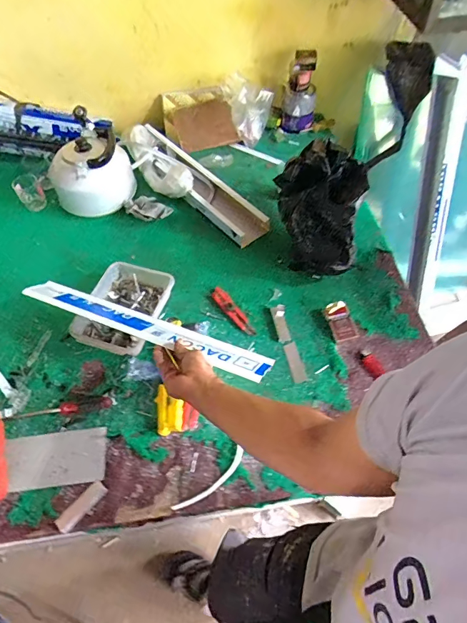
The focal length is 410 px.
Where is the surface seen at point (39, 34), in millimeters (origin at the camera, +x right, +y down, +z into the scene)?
(-559, -798, 1173)

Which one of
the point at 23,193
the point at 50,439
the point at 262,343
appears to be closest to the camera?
the point at 50,439

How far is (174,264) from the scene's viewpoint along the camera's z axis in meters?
1.061

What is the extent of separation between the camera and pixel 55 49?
1215 mm

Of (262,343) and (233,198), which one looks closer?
(262,343)

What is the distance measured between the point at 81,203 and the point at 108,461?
2.293 feet

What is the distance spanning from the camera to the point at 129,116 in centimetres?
149.6

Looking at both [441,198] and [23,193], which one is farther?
[441,198]

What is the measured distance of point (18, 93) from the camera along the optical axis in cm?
134.3

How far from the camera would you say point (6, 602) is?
1063 millimetres

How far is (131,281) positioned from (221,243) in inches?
10.38

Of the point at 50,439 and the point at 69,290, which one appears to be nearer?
the point at 50,439

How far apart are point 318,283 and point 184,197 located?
0.470 metres

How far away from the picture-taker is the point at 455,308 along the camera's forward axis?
1.781 meters

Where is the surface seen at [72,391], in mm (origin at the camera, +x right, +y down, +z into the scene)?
(-335, 167, 847)

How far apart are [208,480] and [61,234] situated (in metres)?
0.778

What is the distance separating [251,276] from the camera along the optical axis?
3.363 feet

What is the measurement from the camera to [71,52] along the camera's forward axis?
1.229 metres

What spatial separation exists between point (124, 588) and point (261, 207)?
118.9 cm

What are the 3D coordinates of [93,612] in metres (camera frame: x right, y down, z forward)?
(-0.394, 0.849, 1.147)

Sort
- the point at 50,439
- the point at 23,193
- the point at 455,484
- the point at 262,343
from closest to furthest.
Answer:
the point at 455,484
the point at 50,439
the point at 262,343
the point at 23,193

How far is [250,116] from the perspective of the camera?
1283mm

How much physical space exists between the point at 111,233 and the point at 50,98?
0.609 meters
